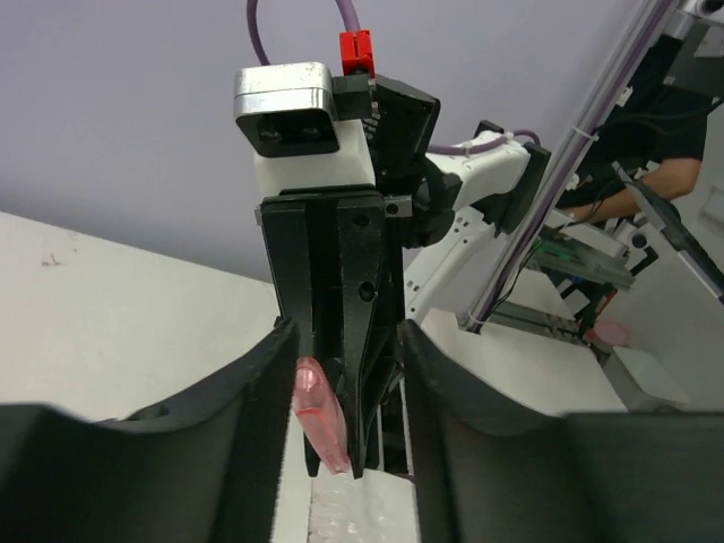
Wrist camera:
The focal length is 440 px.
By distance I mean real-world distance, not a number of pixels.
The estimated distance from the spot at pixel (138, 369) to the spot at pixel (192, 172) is 35 centimetres.
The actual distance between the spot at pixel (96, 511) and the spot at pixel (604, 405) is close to 97 centimetres.
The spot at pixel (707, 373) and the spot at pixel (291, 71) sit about 270 centimetres from each other.
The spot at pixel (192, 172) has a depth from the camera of 75 centimetres.
